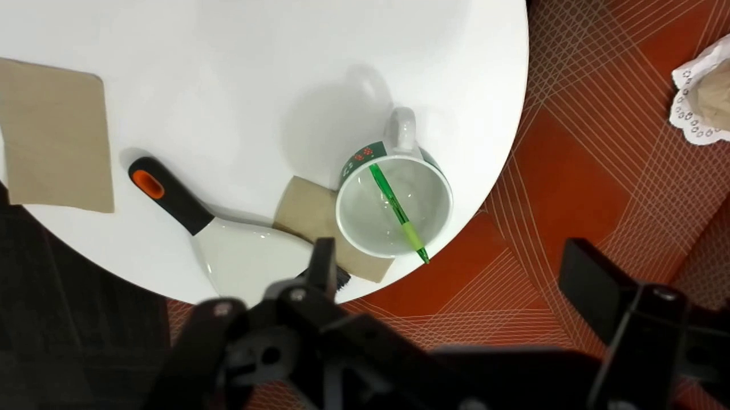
| depth reading for the point at column 67, row 186 | 48 centimeters |
| straight-line distance the green ballpoint pen near column 391, row 197 to the point at column 257, row 239 | 17 centimeters |
| the point at column 148, row 347 depth from viewpoint | 162 centimeters |
